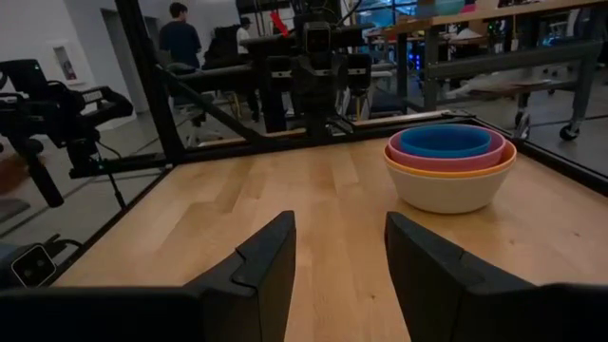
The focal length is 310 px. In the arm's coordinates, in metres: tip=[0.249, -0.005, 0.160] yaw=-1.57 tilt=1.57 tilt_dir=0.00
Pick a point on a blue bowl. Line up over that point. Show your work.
Blue bowl: pixel (445, 141)
Where the gripper would land: below the picture
Error right in the picture ≈ 0.203 m
Error up in the picture ≈ 0.384 m
Picture right, in the arm's axes = (cos(yaw), sin(yaw)) = (cos(-1.57), sin(-1.57)) = (0.001, -1.000)
Picture up, in the arm's axes = (-sin(yaw), cos(yaw)) = (1.000, 0.001)
Move = error right · picture right + error up · picture up = 0.203 · (0.001, -1.000) + 0.384 · (1.000, 0.001) = (0.384, -0.203) m
Target = tip + move = (0.249, -0.005) + (0.384, -0.203) = (0.633, -0.208) m
Distance to move = √(0.384² + (-0.203)²) = 0.434 m
Already lined up (within 0.02 m)? 0.434 ≥ 0.02, so no
